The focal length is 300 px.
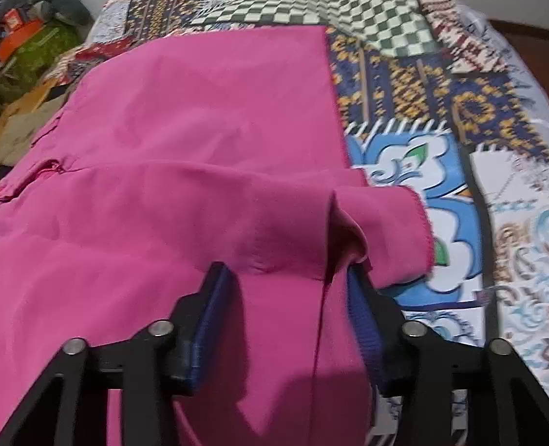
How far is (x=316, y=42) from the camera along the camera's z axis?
0.229 metres

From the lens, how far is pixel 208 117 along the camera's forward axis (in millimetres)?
193

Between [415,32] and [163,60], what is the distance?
254mm

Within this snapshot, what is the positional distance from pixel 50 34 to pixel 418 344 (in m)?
1.859

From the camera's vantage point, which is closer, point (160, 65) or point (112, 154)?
point (112, 154)

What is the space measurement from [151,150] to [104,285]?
0.311ft

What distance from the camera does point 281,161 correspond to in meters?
0.185

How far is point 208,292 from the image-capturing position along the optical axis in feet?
0.309

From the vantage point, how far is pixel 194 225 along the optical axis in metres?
0.112

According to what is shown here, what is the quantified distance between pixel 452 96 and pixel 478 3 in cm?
152.7

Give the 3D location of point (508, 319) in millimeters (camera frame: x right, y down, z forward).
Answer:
(114, 51, 110)

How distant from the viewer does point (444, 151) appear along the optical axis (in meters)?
0.171

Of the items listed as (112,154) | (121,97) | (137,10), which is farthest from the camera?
(137,10)

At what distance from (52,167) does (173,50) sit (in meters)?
0.148

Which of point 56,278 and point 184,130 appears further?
point 184,130

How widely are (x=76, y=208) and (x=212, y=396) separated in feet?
0.337

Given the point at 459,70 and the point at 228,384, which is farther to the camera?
the point at 459,70

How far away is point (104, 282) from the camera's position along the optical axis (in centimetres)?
10.7

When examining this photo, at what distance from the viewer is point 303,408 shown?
85 mm

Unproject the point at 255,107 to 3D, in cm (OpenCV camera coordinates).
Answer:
(-1.4, -8.3, 20.7)

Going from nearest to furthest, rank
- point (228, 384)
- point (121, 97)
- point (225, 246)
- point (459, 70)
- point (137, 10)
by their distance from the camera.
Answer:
point (228, 384) → point (225, 246) → point (121, 97) → point (459, 70) → point (137, 10)

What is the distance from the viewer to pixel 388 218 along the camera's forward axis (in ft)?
0.356

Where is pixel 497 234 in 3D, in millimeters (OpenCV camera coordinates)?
(120, 9, 130)
